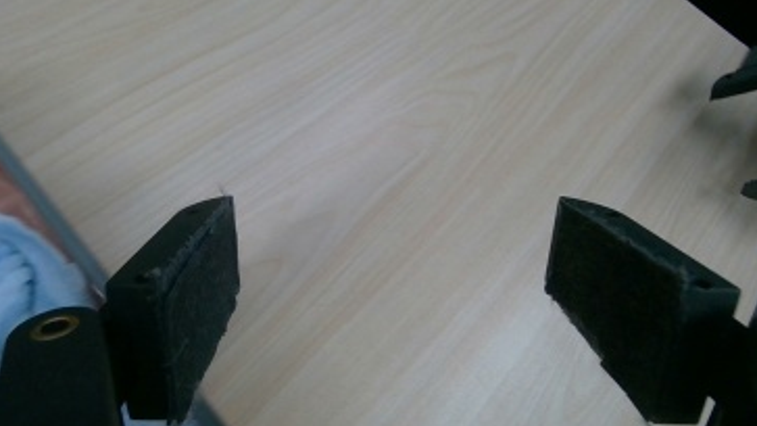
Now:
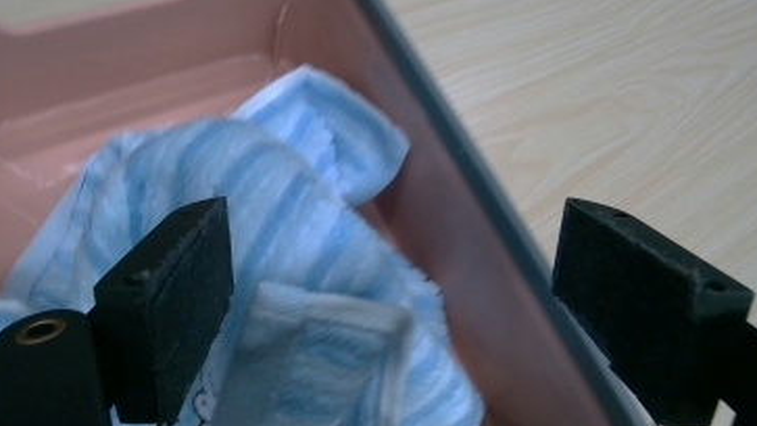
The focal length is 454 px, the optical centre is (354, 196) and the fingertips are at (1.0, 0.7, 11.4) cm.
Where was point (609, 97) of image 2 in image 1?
[396, 118]
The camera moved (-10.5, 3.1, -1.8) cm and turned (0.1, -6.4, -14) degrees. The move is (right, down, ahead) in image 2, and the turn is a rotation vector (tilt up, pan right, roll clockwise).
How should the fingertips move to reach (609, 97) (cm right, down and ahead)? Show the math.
Match in image 1: (396, 118)
Lens distortion: small
With the camera's turn undone = (396, 118) rotated by (-0.1, 6.4, 14) degrees = (465, 136)
Parallax in x = 465 - 609 = -144 px
Pixels from centre = 465 - 354 = 111 px
Depth = (focal length · move right - pixels from centre · move ahead) / parallax = (454 · (-10.5) - 111 · (-1.8)) / (-144) = (-4767 - (-199.8)) / (-144) = -4567.2 / (-144) = 31.7 cm
Right of the camera ≈ 18.0 cm
Down from the camera ≈ -7.0 cm
From the fingertips = (right, down, depth) - fingertips = (18.0, -7.0, 31.7) - (1.0, 0.7, 11.4) = (17.0, -7.7, 20.3) cm
Between the fingers? no
